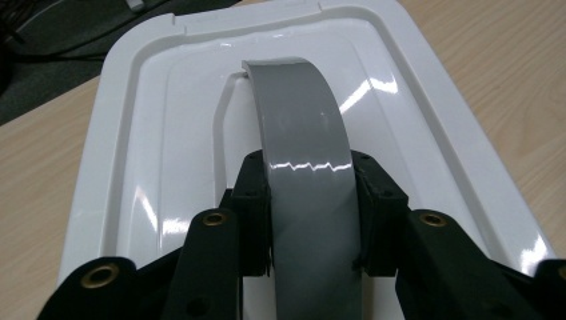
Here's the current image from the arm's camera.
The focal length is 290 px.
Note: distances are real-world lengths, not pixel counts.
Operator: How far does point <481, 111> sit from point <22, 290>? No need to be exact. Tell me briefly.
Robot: About 43 cm apart.
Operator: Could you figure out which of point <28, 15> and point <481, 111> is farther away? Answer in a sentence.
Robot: I'd go with point <28, 15>.
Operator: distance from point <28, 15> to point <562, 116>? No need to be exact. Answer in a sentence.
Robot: They're about 217 cm apart.
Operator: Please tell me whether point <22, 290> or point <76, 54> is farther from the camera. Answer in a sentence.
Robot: Point <76, 54> is further away.
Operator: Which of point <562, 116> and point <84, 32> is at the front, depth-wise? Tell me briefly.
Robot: Going with point <562, 116>.
